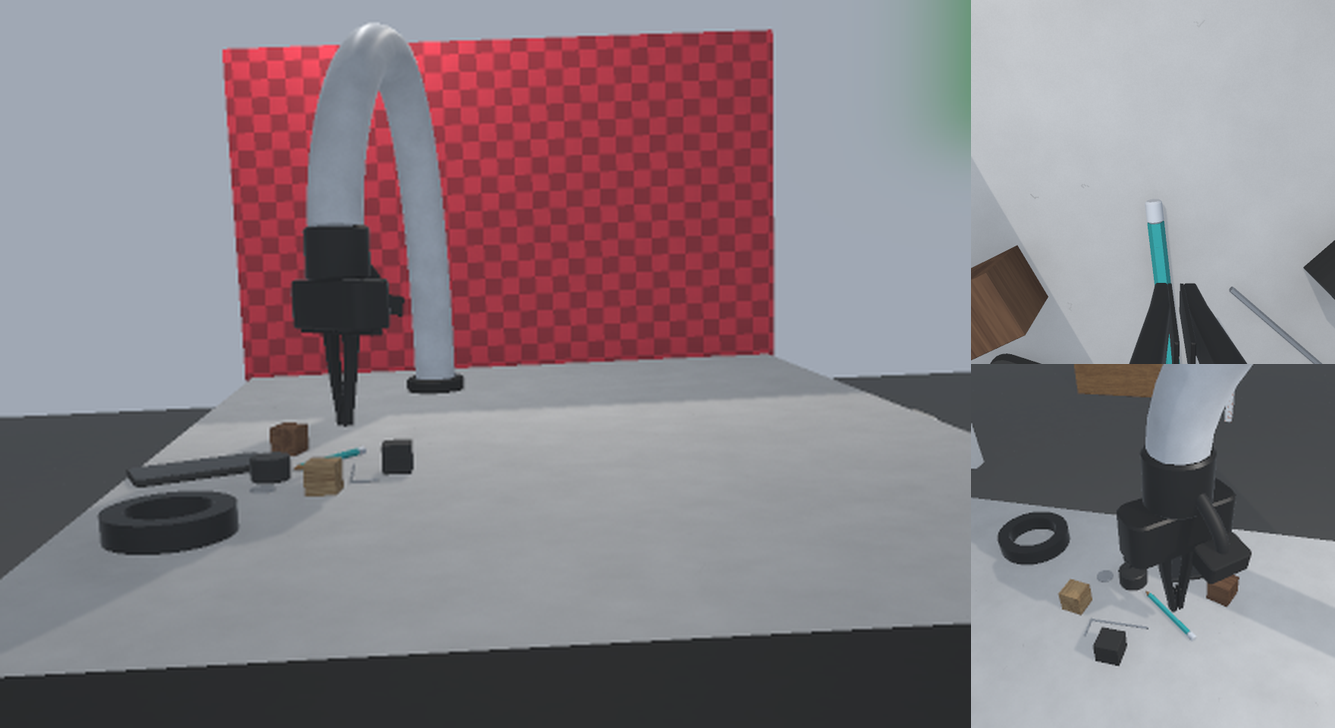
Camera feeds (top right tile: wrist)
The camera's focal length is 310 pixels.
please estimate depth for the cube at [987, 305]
13.1 cm

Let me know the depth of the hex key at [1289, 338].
16.8 cm

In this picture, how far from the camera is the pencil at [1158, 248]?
15.3 cm

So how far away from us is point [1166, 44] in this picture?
14.4 cm

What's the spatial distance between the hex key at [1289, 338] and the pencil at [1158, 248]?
8.8 cm

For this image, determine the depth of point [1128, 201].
15.7 cm

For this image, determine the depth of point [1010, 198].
15.6 cm

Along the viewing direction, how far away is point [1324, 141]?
15.3 cm

